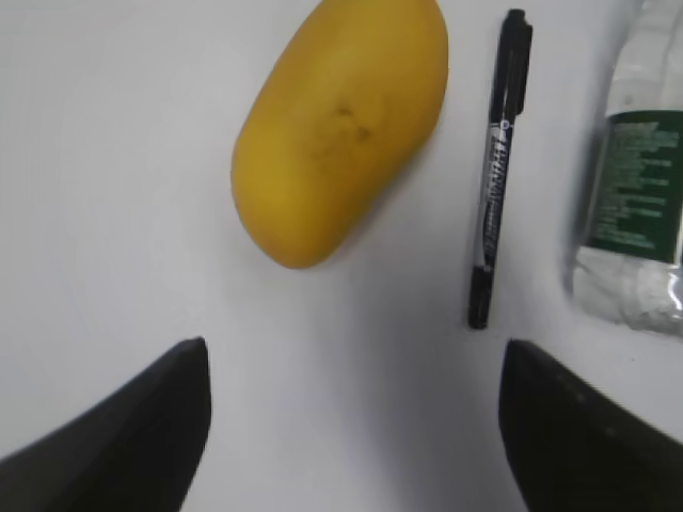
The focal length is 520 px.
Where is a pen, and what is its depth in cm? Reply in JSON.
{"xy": [518, 32], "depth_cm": 22.4}
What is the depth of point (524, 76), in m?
0.230
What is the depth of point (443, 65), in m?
0.193
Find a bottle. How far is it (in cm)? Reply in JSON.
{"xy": [630, 258], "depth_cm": 19.1}
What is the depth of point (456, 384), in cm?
24.3
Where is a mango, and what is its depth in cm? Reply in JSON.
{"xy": [349, 101], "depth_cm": 18.1}
